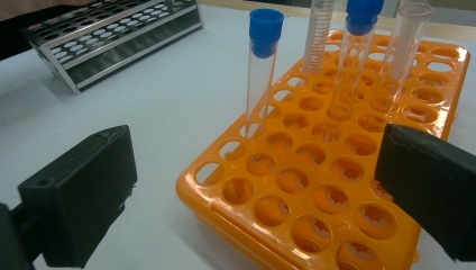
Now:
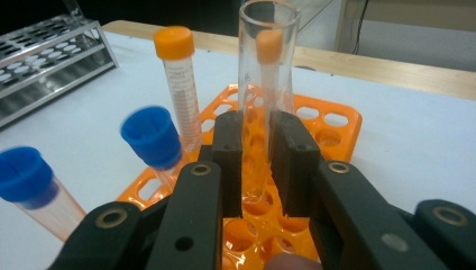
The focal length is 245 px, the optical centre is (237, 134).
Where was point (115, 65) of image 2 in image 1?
[201, 26]
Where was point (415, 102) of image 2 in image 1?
out of view
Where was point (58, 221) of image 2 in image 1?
[261, 82]
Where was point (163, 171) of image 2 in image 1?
[356, 42]
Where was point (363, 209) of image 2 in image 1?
on the gripper
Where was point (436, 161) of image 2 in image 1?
out of view
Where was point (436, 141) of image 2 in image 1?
out of view
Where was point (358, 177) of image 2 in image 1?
on the gripper
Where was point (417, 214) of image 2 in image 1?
on the gripper
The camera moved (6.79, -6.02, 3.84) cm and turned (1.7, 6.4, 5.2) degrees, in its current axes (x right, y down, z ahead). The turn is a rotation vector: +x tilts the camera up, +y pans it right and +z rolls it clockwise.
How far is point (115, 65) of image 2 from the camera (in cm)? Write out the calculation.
Same point in image 1: (201, 26)
Lens distortion: small
With the camera's turn undone = (201, 26) rotated by (-1.7, -6.4, -5.2) degrees = (164, 37)
Shift in x = 164 - 115 = 49 px
Pixels from centre = 164 - 237 = -73 px
Depth = (focal length * move right - pixels from centre * move ahead) / shift = (245 * 6.79 - (-73) * 3.84) / 49 = (1663.55 - (-280.32)) / 49 = 1943.87 / 49 = 39.7 cm
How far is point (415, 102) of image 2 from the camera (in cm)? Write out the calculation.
Same point in image 1: out of view, so can't triangulate
Estimated depth: about 25.9 cm
